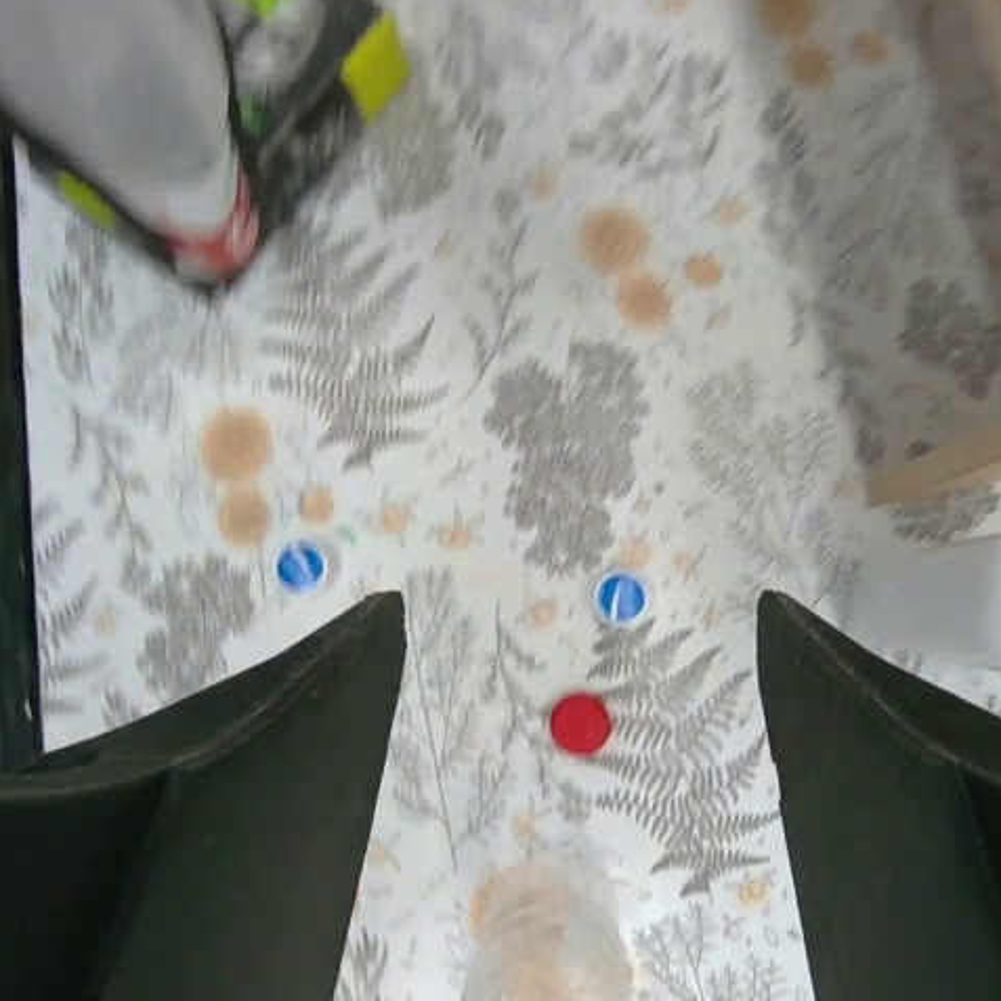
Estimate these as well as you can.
Question: camera to the blue cap at (303, 565) distance pls
A: 28.0 cm
B: 42.7 cm
C: 12.0 cm
D: 18.3 cm
Answer: B

Question: Grasp planning: width of the blue-white cap at (624, 590)?
A: 2.9 cm
B: 1.4 cm
Answer: A

Question: Give me the width of the red cap at (578, 722), please.
A: 6.9 cm
B: 3.2 cm
Answer: B

